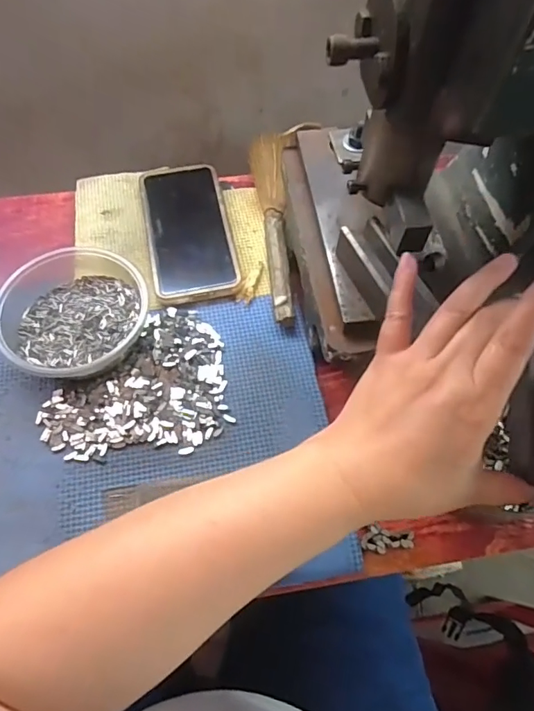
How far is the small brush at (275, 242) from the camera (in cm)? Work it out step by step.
Edge pixels: (266, 135), (276, 322)
Physical size across the line of sight ~ 17.6 cm
Size in pixels = sqrt((276 - 266)**2 + (322 - 135)**2) = 187 px
Focal length ~ 480 px
Depth = focal length * physical size / size in pixels = 480 * 17.6 / 187 = 45.2 cm
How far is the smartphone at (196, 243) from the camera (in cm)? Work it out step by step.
Edge pixels: (179, 167), (198, 301)
Physical size across the line of sight ~ 12.6 cm
Size in pixels = sqrt((198 - 179)**2 + (301 - 167)**2) = 135 px
Depth = focal length * physical size / size in pixels = 480 * 12.6 / 135 = 44.8 cm
